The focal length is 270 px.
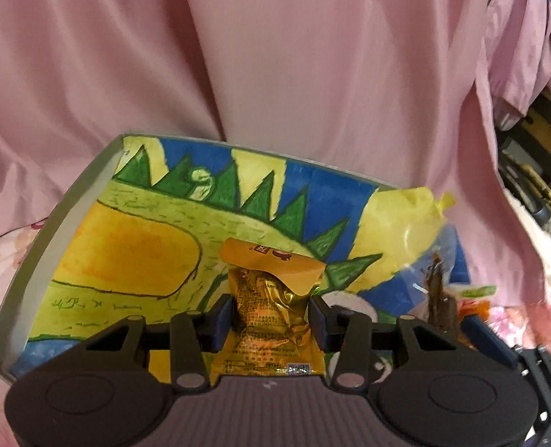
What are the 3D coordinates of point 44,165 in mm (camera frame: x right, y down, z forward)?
(-248, -67, 208)

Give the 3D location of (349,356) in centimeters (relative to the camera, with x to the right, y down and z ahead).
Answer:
(2.1, 3.7, 6.8)

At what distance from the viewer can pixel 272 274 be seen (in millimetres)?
145

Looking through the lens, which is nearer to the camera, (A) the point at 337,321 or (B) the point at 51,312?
(A) the point at 337,321

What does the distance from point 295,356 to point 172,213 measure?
0.161 m

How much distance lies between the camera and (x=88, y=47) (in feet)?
0.518

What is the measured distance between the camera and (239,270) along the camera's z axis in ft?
0.499

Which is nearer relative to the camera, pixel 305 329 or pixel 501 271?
pixel 305 329

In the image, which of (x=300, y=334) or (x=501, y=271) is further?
(x=501, y=271)

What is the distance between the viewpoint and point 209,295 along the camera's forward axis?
0.185m

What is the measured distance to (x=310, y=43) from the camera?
0.605 ft

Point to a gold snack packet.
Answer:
(271, 333)

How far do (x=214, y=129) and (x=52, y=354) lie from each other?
0.805 feet

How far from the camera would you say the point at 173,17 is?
0.574 ft

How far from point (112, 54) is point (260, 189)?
0.195 metres

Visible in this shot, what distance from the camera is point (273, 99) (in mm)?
221

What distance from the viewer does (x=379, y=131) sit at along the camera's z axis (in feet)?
0.813

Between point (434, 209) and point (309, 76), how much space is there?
0.185 metres
